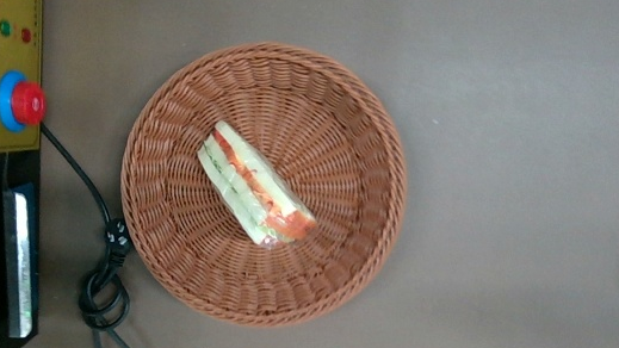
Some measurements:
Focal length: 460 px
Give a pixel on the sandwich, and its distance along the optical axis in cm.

x=257, y=184, 43 cm

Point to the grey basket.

not in frame

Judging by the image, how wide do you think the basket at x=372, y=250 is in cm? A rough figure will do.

about 29 cm

